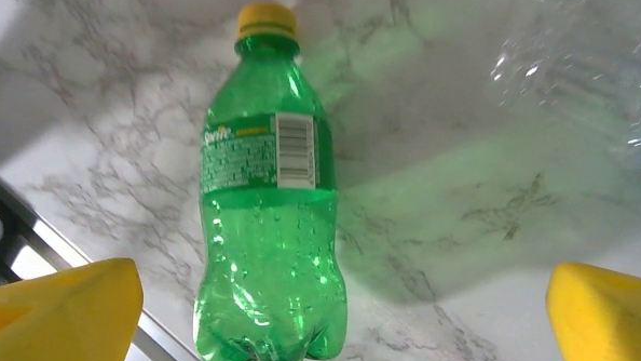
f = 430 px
The sideways direction that takes the gripper toward the green bottle is left.
Direction to move the gripper sideways, toward the black barcode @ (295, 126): left.
Sliding the green bottle over to the green label would move it in the image in this vertical direction: up.
The gripper lines up with the green label by moving to the left.
Toward the black barcode, the green bottle must move in the image in this vertical direction: up.
